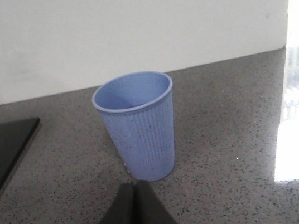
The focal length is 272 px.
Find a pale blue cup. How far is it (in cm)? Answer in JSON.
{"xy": [138, 125], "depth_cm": 25.1}
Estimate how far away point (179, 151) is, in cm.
34.1
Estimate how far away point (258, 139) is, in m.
0.330
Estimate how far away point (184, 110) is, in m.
0.417
